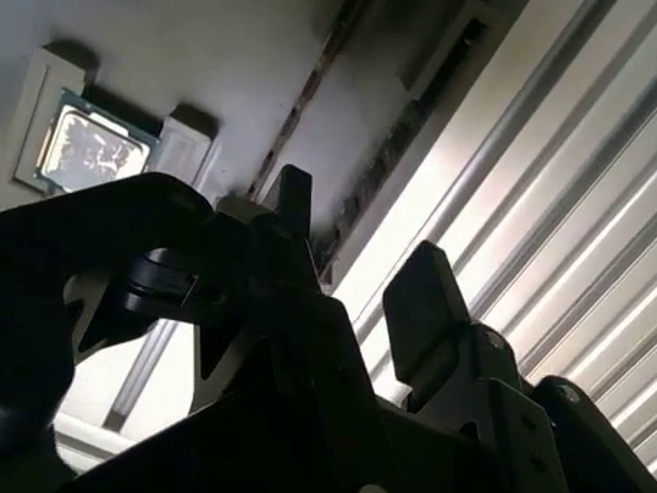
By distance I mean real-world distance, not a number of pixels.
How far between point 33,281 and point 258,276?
0.037 m

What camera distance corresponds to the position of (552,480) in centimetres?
8.0

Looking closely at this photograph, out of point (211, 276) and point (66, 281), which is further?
point (211, 276)

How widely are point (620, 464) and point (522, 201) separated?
0.151 metres

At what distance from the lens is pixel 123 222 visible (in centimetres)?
9.5

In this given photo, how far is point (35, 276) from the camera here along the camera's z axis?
0.257 feet

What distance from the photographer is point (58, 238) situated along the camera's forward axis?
0.086m

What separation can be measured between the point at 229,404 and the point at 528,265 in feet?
0.636

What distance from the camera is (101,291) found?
89mm

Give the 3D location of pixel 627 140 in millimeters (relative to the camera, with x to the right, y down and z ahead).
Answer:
(116, -41, 218)

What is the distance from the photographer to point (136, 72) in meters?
0.202

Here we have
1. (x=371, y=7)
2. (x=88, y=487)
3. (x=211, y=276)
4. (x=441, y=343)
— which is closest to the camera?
(x=88, y=487)

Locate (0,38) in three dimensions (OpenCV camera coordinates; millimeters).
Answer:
(-113, -72, 197)

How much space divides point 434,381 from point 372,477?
0.183ft

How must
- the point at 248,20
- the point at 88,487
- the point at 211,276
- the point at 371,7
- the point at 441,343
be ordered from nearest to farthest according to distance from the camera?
the point at 88,487
the point at 211,276
the point at 441,343
the point at 371,7
the point at 248,20

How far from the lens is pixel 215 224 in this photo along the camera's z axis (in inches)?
4.25

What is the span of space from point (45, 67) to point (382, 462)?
182 mm

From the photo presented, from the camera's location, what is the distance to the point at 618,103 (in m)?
0.211

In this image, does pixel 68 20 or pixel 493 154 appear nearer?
pixel 68 20

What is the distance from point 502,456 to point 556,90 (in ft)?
0.548

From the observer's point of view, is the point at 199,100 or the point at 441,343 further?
the point at 199,100

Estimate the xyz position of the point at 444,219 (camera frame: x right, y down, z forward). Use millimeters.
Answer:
(48, -11, 235)

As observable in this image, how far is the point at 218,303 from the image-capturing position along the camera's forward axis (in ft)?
0.344
